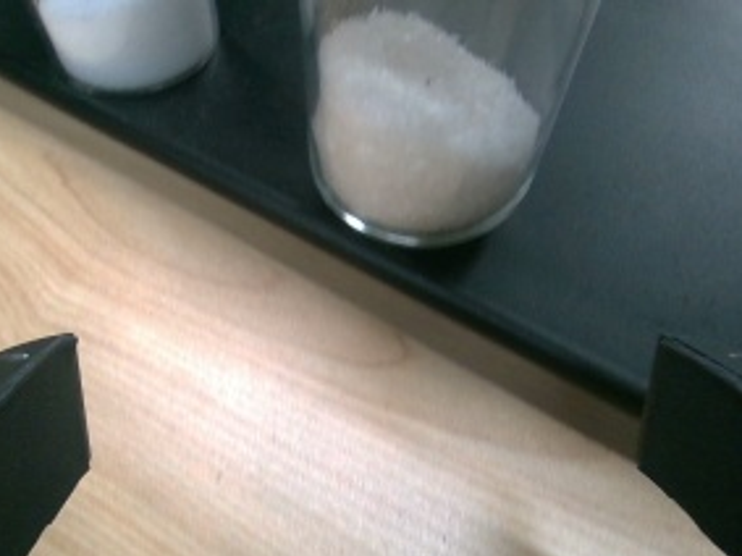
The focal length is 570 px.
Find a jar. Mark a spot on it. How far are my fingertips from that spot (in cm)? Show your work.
Where the fingertips would meet: at (358, 347), depth ≈ 11.2 cm
Jar: at (436, 72), depth ≈ 10.7 cm
Ahead = object depth - fingertip depth = 10.7 - 11.2 = -0.5 cm
Right of the fingertips ≈ 1.4 cm
Down from the fingertips ≈ -5.2 cm
Straight-line distance = sqrt(ahead^2 + right^2 + down^2) = sqrt((-0.5)^2 + 1.4^2 + (-5.2)^2) = 5.4 cm
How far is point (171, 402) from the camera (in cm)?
14.4
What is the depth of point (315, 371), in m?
0.148
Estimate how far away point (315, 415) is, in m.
0.141
